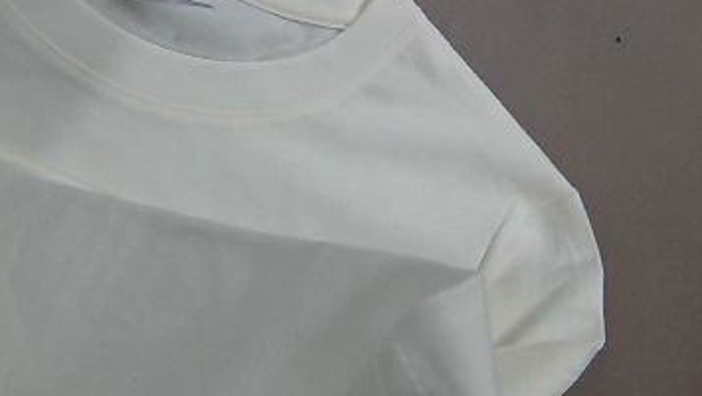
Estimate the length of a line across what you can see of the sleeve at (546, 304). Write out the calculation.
Physical span: about 8.9 cm
Opposite edges: (530, 203), (560, 393)
Span in pixels = sqrt((560 - 530)^2 + (393 - 203)^2) = 192 px
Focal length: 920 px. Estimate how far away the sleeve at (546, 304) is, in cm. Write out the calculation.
Depth = focal length * physical span / span in pixels = 920 * 8.9 / 192 = 42.6 cm
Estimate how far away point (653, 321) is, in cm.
47.0
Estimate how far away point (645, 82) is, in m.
0.481
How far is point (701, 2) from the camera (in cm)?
50.5
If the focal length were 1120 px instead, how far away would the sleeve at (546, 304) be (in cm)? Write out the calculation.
Depth = focal length * physical span / span in pixels = 1120 * 8.9 / 192 = 51.9 cm
